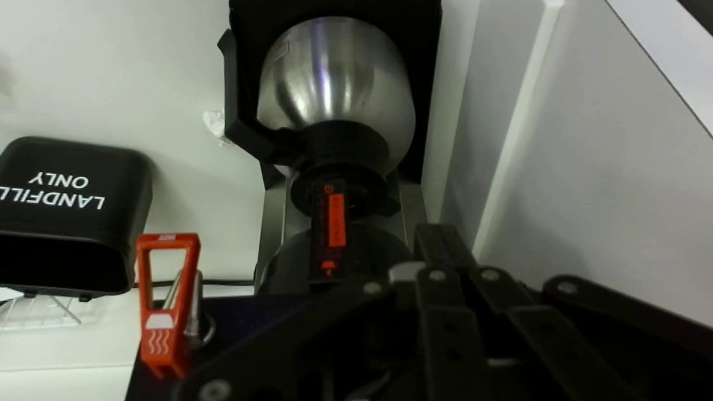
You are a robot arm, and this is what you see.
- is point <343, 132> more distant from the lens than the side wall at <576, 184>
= yes
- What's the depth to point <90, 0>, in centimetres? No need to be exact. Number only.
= 47
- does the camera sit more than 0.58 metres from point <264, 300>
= no
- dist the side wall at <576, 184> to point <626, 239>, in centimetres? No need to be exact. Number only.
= 6
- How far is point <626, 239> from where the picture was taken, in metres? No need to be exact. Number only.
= 0.29
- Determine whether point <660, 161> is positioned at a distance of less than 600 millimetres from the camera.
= yes
